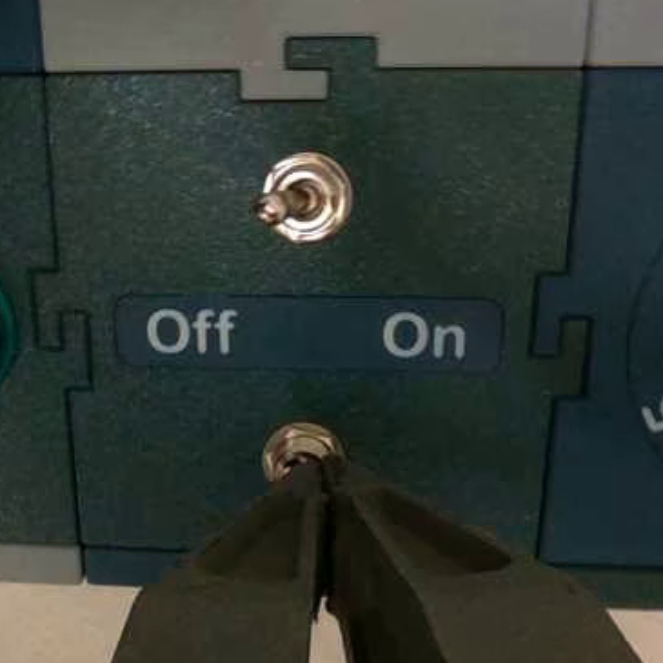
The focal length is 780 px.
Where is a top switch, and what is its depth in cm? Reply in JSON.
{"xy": [302, 202], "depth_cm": 14.5}
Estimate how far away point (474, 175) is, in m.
0.14
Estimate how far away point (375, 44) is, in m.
0.14
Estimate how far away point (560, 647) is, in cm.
7.4
